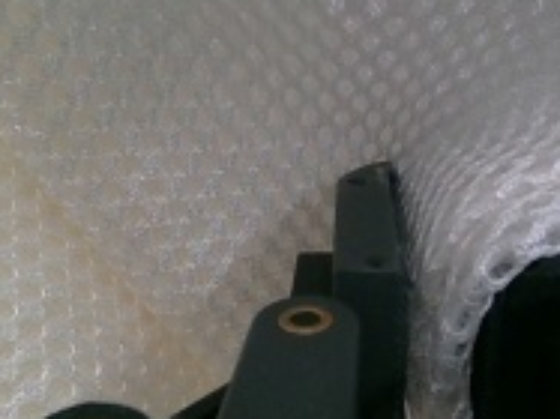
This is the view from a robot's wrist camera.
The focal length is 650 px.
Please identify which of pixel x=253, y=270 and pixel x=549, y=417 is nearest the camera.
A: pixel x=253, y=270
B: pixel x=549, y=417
B: pixel x=549, y=417
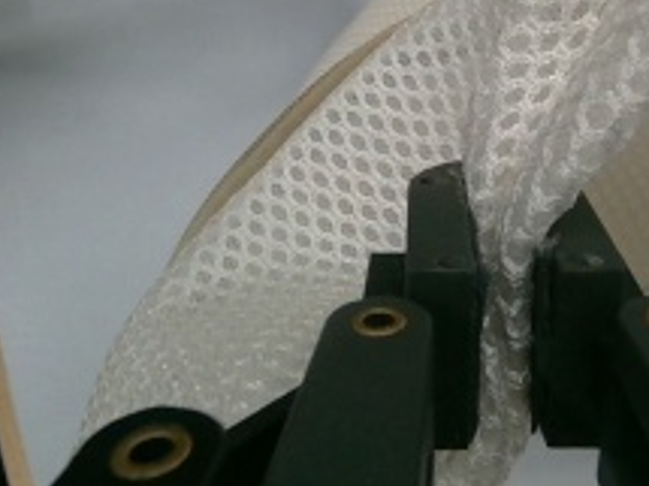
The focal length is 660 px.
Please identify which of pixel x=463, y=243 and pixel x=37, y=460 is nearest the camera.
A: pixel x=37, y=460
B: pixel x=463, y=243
B: pixel x=463, y=243
